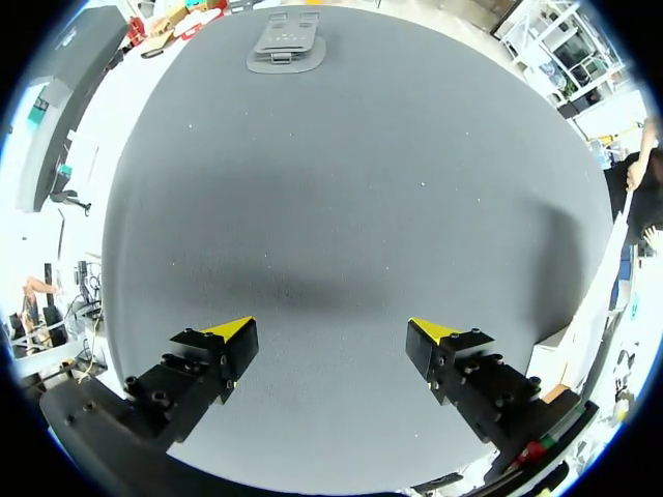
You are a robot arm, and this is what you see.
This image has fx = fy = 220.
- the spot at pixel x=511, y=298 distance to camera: 6.5 inches
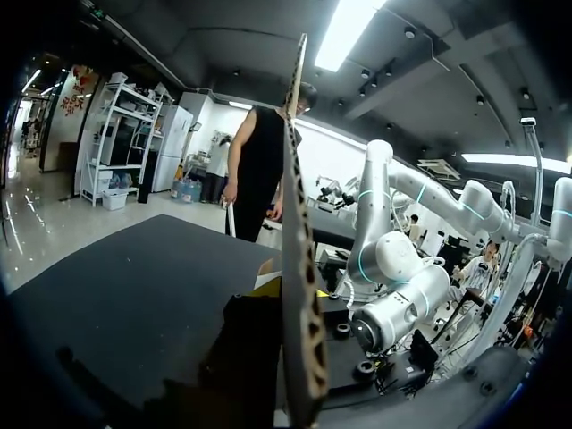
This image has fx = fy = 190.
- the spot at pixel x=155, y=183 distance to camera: 125.5 inches
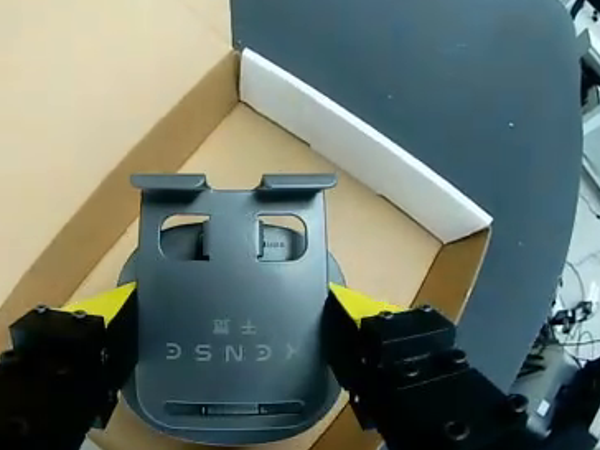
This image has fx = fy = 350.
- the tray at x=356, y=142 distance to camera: 5.8 inches
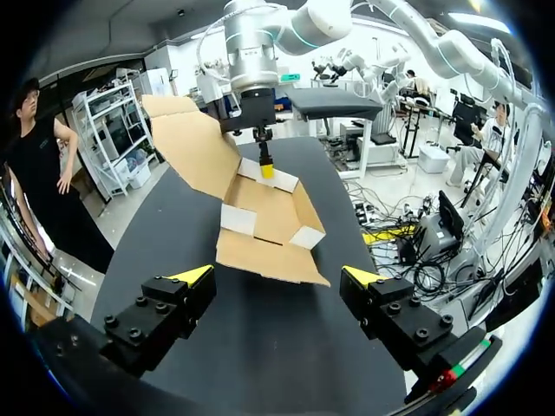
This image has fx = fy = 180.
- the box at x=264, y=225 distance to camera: 11.6 inches
